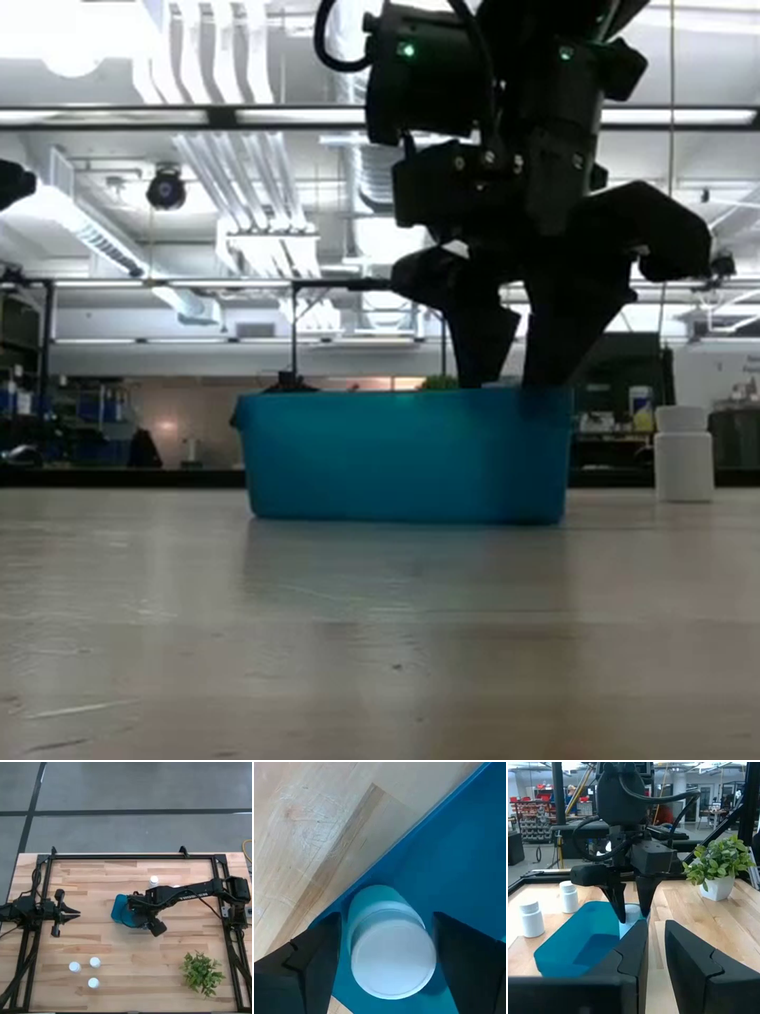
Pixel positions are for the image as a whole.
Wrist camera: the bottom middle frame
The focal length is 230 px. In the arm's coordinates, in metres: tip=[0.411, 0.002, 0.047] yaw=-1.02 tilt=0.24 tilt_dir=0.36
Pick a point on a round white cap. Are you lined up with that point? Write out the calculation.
Round white cap: pixel (391, 950)
Where the gripper would land: (391, 924)
Error right in the picture ≈ -0.005 m
Error up in the picture ≈ 0.000 m
Picture right, in the arm's axes = (cos(yaw), sin(yaw)) = (cos(-1.02), sin(-1.02)) = (0.523, -0.852)
Picture up, in the arm's axes = (-sin(yaw), cos(yaw)) = (0.852, 0.523)
Move = error right × picture right + error up × picture up = -0.005 × (0.523, -0.852) + 0.000 × (0.852, 0.523) = (-0.003, 0.004) m
Target = tip + move = (0.411, 0.002) + (-0.003, 0.004) = (0.408, 0.006) m
Distance to move = √((-0.003)² + 0.004²) = 0.005 m
Lined up (within 0.02 m)? 0.005 < 0.02, so yes
